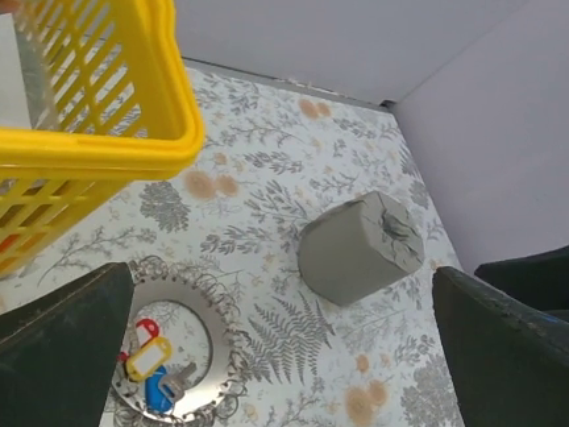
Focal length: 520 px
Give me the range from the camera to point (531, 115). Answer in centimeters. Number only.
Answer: 85.4
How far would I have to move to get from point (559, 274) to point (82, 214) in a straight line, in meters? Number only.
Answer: 0.379
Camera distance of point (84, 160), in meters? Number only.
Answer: 0.231
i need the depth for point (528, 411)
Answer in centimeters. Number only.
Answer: 9.2
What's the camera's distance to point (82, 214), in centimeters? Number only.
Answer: 32.5
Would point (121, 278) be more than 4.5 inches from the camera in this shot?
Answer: yes
